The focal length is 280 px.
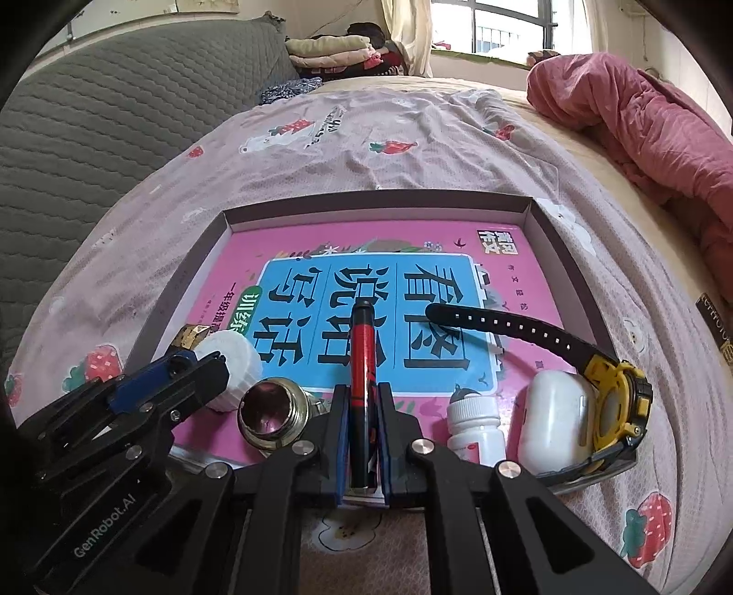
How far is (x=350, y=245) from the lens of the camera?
0.228 metres

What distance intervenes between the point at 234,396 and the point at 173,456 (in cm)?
6.0

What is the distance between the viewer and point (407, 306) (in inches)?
7.17

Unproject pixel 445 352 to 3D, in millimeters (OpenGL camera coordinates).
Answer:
(48, -19, -159)

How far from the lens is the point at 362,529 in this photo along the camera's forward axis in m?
0.109

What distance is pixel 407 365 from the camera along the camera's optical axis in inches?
6.20

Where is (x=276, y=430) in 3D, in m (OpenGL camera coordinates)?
(-0.037, -0.046, -0.108)

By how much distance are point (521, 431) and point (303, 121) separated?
67.6 cm

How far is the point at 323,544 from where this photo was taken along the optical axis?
0.104 metres

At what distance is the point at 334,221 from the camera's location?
250 millimetres

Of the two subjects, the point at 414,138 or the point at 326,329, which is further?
the point at 414,138

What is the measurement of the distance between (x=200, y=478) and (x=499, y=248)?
0.240 metres

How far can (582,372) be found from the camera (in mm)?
115

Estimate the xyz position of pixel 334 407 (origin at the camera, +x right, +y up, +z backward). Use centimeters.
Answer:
(-1.1, -3.2, -10.0)

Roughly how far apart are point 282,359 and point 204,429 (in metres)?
0.069

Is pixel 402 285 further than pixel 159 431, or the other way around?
pixel 402 285

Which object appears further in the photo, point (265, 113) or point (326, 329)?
point (265, 113)

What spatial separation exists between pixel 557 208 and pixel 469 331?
0.805 ft

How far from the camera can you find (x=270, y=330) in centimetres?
18.4

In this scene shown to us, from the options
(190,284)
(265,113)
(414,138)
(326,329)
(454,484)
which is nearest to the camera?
(454,484)

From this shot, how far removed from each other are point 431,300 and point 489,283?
0.048 m

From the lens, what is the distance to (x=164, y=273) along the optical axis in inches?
9.43

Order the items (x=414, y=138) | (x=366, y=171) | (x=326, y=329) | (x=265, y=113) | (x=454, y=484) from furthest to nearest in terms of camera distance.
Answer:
(x=265, y=113) > (x=414, y=138) > (x=366, y=171) > (x=326, y=329) > (x=454, y=484)
